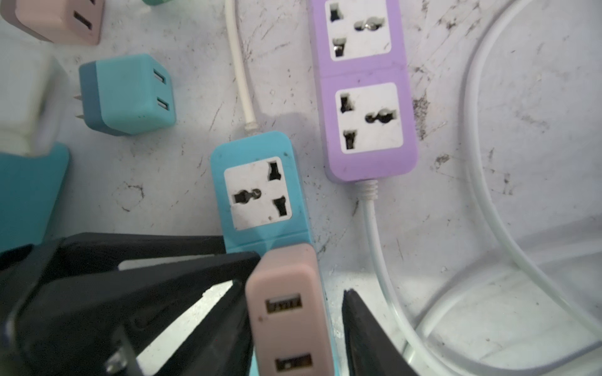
If a cursor that belongs on the blue plastic socket strip located at (254, 143) sat on the lilac plastic socket strip located at (364, 74) instead, which way would it be off, left or right?
right

Shove the lilac plastic socket strip located at (364, 74) toward the blue plastic socket strip located at (254, 143): does it go right or left in this picture?
left

If a scanner read this picture from top to bottom, which of the blue plastic socket strip located at (254, 143) or the lilac plastic socket strip located at (364, 74) would get scanned first?
the lilac plastic socket strip

